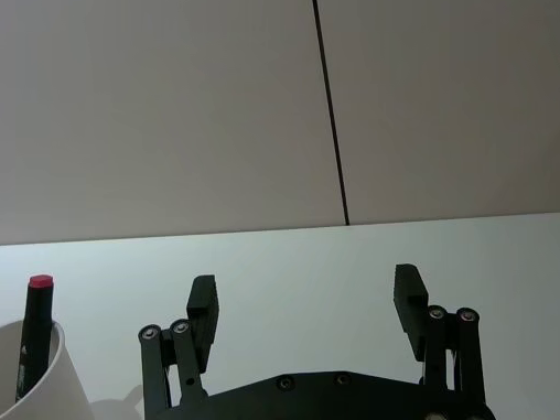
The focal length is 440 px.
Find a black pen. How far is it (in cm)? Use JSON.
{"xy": [36, 329], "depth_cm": 28.6}
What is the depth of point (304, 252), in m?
0.522
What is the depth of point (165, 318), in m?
0.467
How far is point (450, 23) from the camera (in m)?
0.419
